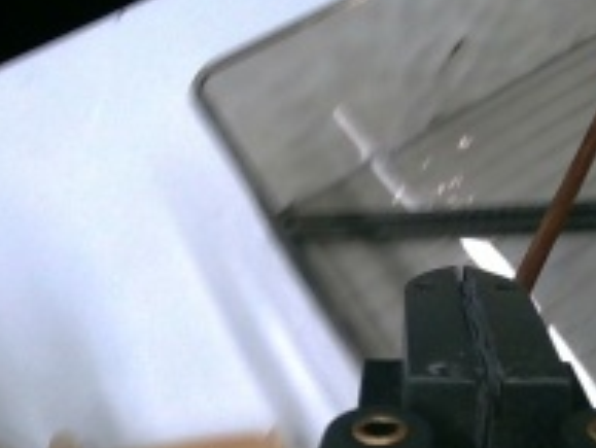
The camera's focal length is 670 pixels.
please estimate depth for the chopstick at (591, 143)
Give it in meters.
0.242 m
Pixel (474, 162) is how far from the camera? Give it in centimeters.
25.9 cm
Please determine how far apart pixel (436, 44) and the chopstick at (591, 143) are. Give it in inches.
2.7 in
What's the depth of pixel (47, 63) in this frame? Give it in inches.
13.9 in
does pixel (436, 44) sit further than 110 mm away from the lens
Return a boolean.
true
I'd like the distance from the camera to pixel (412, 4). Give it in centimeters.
22.6 cm
